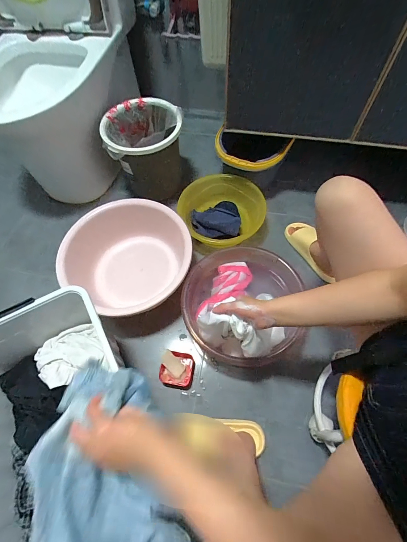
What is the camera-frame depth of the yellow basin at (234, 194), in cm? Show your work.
Edge pixels: (176, 209), (267, 209)
Physical span across the line of sight ≈ 32.8 cm
Span in the image = 267 - 176 = 91 px
Focal length ≈ 270 px
Distance from the camera = focal length × physical span / span in the image = 270 × 32.8 / 91 = 97.3 cm
